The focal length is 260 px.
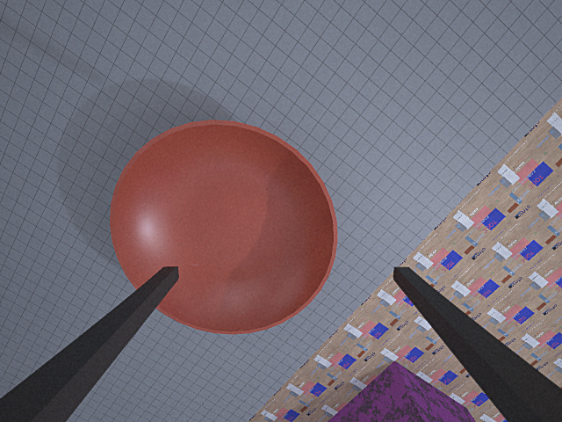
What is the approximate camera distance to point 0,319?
0.278 metres

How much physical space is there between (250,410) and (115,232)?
257 mm

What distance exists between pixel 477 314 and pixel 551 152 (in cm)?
61.1

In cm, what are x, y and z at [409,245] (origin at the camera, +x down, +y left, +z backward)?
(3.2, -12.0, -24.1)

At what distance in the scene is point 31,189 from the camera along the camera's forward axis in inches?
9.30

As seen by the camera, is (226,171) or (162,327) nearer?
(226,171)

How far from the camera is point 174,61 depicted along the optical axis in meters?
0.204

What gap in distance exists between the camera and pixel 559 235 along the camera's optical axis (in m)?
0.891

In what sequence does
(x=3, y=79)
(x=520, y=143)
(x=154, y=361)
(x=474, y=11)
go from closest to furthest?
1. (x=474, y=11)
2. (x=3, y=79)
3. (x=154, y=361)
4. (x=520, y=143)

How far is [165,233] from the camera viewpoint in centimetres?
23.2

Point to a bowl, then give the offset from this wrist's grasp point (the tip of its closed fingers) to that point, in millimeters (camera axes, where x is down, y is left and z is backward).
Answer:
(225, 225), offset (-13, 53, -123)

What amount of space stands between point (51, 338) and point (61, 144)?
21.3 centimetres

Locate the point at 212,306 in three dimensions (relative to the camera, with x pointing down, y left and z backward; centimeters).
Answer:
(8.7, 6.2, -23.7)

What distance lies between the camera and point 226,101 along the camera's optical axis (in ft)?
0.691

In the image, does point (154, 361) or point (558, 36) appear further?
point (154, 361)

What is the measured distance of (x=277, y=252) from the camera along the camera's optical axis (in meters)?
0.241

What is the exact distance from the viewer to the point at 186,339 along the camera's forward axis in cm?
27.8

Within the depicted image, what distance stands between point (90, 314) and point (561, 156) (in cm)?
124.9
